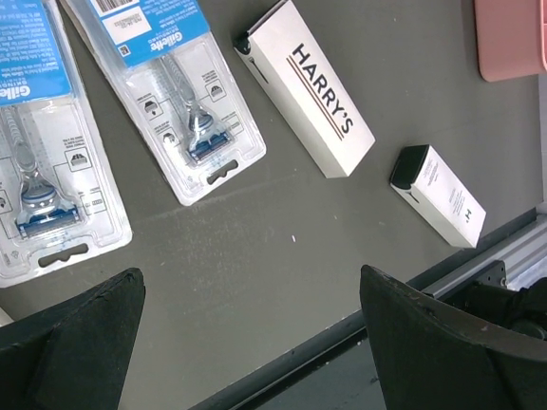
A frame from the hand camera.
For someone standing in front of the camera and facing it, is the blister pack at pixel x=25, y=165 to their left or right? Right.
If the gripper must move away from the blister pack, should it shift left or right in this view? Right.
